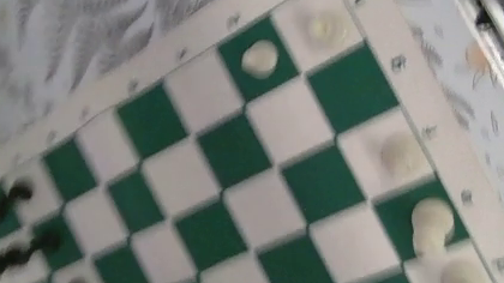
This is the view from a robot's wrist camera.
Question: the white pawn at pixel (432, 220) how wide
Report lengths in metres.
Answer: 0.019 metres

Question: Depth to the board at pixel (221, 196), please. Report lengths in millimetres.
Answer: 297 millimetres

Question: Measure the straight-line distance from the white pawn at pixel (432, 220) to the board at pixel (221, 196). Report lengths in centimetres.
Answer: 11.5 centimetres

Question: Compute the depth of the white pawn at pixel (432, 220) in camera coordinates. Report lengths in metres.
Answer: 0.253 metres

